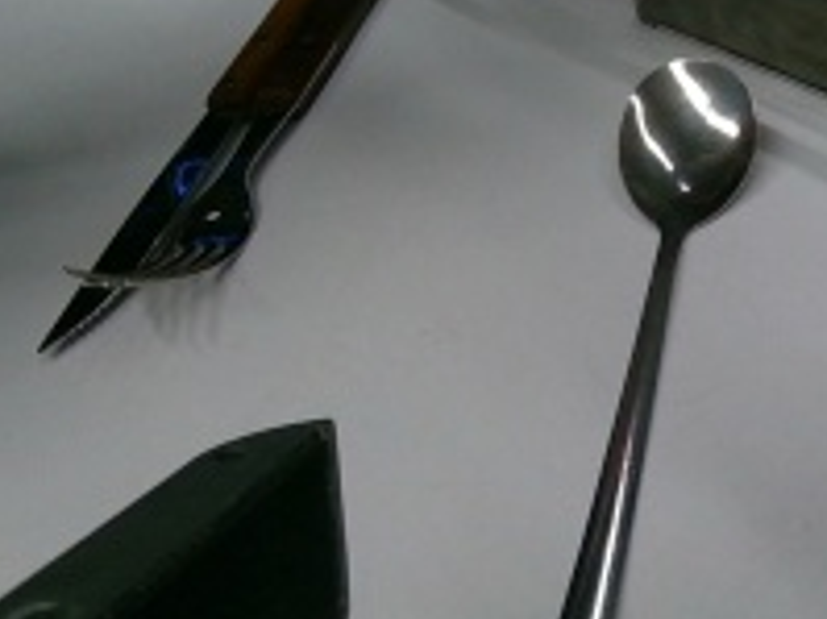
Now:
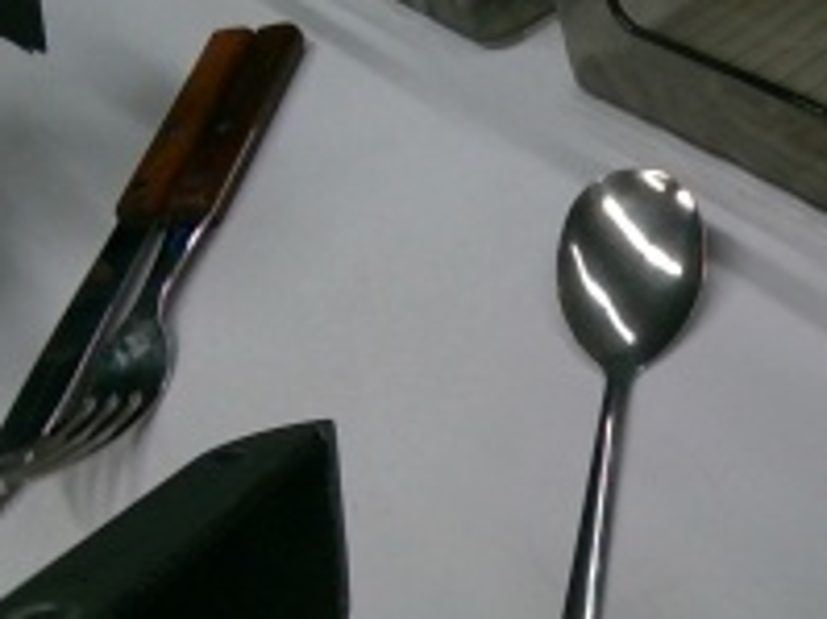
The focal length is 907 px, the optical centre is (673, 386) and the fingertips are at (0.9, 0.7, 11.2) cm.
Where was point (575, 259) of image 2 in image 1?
[637, 122]
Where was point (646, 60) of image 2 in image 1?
out of view
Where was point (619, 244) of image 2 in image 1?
[681, 107]
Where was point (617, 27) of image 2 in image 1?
out of view
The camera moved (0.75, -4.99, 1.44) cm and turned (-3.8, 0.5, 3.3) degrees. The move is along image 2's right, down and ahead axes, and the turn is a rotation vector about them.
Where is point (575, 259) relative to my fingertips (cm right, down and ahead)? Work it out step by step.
In image 1: (637, 122)
Lens distortion: small
Without the rotation = (637, 122) rotated by (3.8, -0.5, -3.3) degrees = (611, 58)
Parallax in y = 58 - 259 = -201 px
Pixels from centre = 58 - 386 = -328 px
Depth = (focal length * move down - pixels from centre * move ahead) / parallax = (907 * (-4.99) - (-328) * 1.44) / (-201) = (-4525.93 - (-472.32)) / (-201) = -4053.61 / (-201) = 20.2 cm
Right of the camera = (x - centre x) * depth / focal length = (575 - 673) * 20.2 / 907 = -2.2 cm
Down from the camera = (y - centre y) * depth / focal length = (259 - 386) * 20.2 / 907 = -2.8 cm
Offset = (right, down, depth) - fingertips = (-2.2, -2.8, 20.2) - (0.9, 0.7, 11.2) = (-3.1, -3.5, 9.0) cm
Between the fingers? no
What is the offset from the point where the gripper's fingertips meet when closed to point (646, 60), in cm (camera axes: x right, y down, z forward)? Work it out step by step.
In image 1: out of view, so can't triangulate
Estimated depth ~ 24.3 cm
Right of the camera = (x - centre x) * depth / focal length = (646 - 673) * 24.3 / 907 = -0.7 cm
Down from the camera = (y - centre y) * depth / focal length = (60 - 386) * 24.3 / 907 = -8.7 cm
Offset = (right, down, depth) - fingertips = (-0.7, -8.7, 24.3) - (0.9, 0.7, 11.2) = (-1.6, -9.4, 13.1) cm
Between the fingers? no
